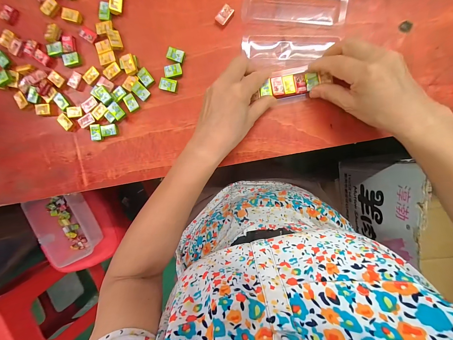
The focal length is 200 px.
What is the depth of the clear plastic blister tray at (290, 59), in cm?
27.5
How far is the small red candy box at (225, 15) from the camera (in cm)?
27.9
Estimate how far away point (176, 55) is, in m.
0.28
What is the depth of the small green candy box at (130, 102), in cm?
30.0
